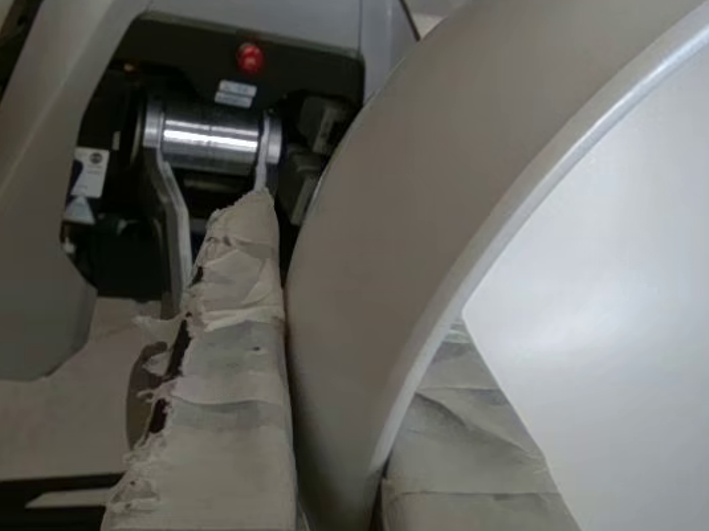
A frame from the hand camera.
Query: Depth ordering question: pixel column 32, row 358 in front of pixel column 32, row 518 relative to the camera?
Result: no
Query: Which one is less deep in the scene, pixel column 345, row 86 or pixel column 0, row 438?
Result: pixel column 345, row 86
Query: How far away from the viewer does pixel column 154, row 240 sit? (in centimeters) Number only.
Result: 111.1
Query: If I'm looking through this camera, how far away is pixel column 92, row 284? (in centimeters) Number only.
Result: 104.8
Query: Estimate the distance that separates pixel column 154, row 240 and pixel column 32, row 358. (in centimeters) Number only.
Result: 21.7
